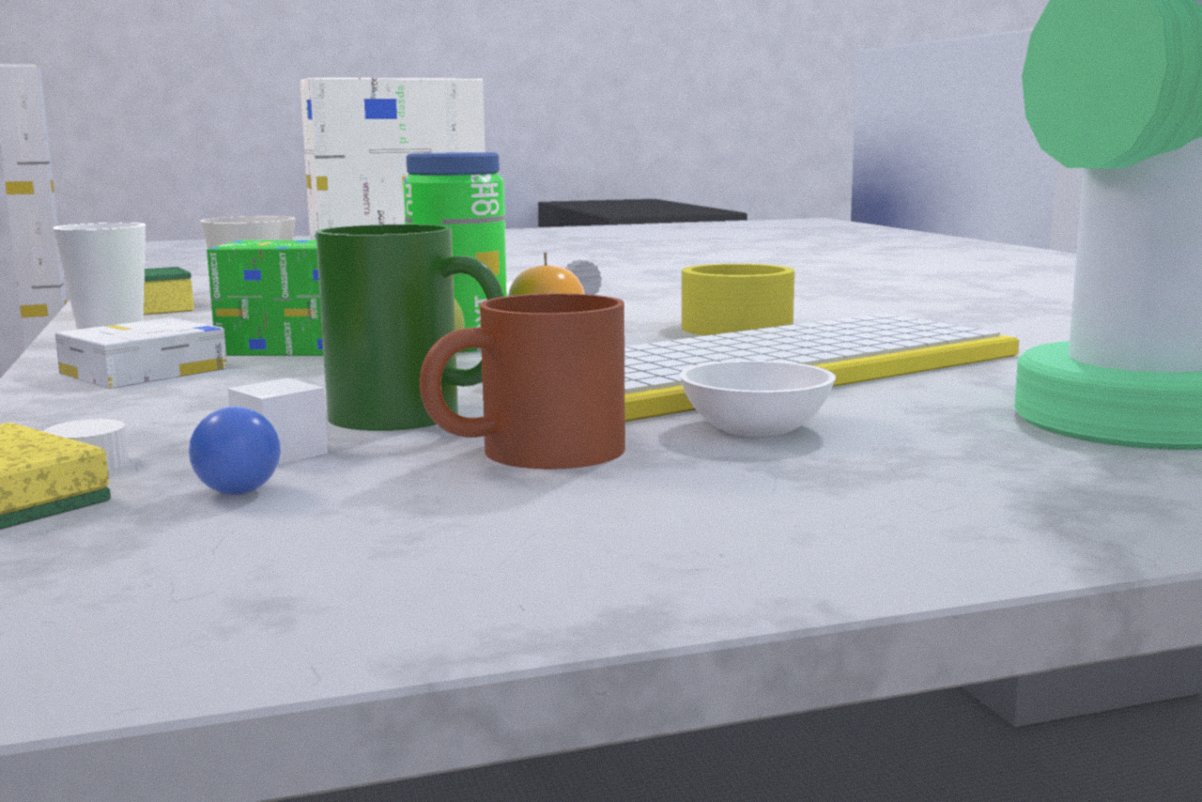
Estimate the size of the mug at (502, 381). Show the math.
True size: about 10.0 cm
Edge pixels: (420, 381), (624, 381)
Apparent size = 624 - 420 = 204 px
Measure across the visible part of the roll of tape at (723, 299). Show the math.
True size: about 8.9 cm
Edge pixels: (681, 299), (793, 299)
Apparent size = 793 - 681 = 112 px
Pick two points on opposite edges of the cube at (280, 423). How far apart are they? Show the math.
True size: about 4.3 cm
Edge pixels: (273, 380), (287, 461)
Apparent size = sqrt((287 - 273)^2 + (461 - 380)^2) = 82 px
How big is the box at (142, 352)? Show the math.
True size: about 11.0 cm
Edge pixels: (58, 363), (225, 342)
Apparent size = sqrt((225 - 58)^2 + (363 - 342)^2) = 168 px
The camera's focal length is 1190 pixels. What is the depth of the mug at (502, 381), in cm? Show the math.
Distance = focal length * true size / apparent size = 1190 * 10.0 / 204 = 58.3 cm
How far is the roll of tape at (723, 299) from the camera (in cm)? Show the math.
Distance = focal length * true size / apparent size = 1190 * 8.9 / 112 = 94.6 cm
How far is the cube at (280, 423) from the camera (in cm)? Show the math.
Distance = focal length * true size / apparent size = 1190 * 4.3 / 82 = 62.4 cm
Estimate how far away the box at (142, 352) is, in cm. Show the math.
Distance = focal length * true size / apparent size = 1190 * 11.0 / 168 = 77.9 cm
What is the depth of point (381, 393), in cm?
64.7
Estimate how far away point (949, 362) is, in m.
0.804
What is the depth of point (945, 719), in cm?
225.0
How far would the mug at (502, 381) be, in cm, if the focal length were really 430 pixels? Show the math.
Distance = focal length * true size / apparent size = 430 * 10.0 / 204 = 21.1 cm
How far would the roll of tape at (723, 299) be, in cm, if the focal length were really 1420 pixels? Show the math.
Distance = focal length * true size / apparent size = 1420 * 8.9 / 112 = 112.8 cm
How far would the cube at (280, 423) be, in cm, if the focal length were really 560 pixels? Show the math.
Distance = focal length * true size / apparent size = 560 * 4.3 / 82 = 29.4 cm
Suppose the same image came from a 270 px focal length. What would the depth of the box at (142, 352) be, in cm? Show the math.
Distance = focal length * true size / apparent size = 270 * 11.0 / 168 = 17.7 cm
